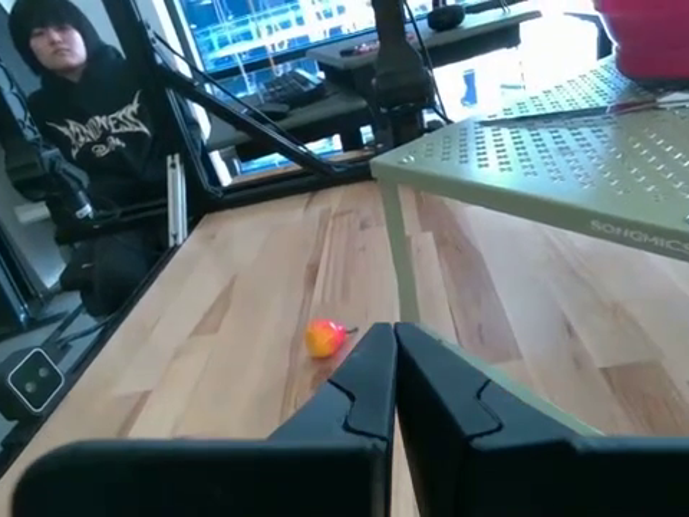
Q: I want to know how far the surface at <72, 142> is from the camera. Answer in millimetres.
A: 1460
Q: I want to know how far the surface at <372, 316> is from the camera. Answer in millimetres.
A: 426
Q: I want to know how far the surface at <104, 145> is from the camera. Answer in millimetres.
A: 1447
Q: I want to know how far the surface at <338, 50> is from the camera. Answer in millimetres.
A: 1175
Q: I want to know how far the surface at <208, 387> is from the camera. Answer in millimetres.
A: 396
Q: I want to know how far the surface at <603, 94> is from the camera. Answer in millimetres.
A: 327
